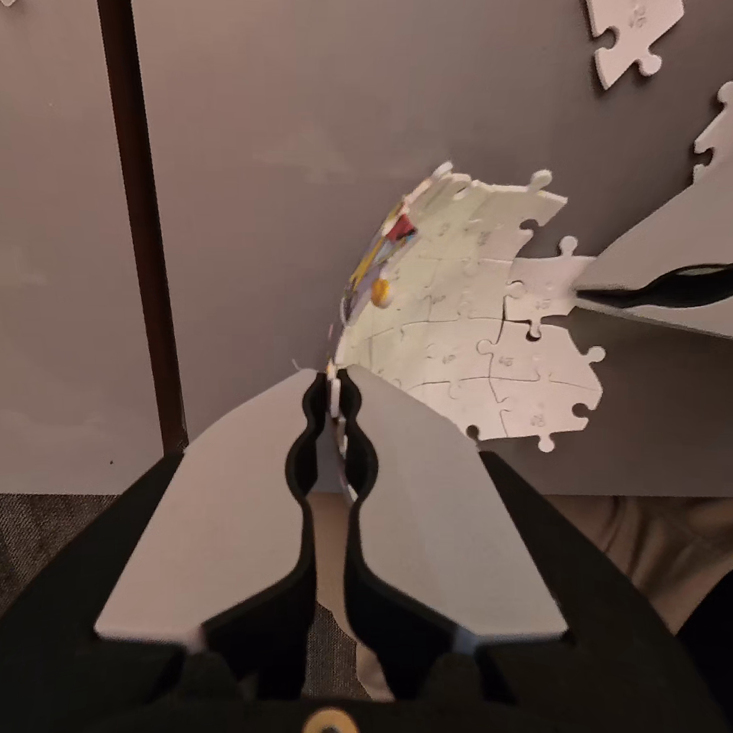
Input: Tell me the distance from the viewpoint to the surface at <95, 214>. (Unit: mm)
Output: 177 millimeters.
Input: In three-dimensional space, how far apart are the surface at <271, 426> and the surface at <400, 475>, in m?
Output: Around 0.030 meters.
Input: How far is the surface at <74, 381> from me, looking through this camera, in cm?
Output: Around 19.7 centimeters.
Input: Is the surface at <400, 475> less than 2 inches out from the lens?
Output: No.
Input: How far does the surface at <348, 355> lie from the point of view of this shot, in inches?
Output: That's 6.0 inches.
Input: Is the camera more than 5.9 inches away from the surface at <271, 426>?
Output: No.
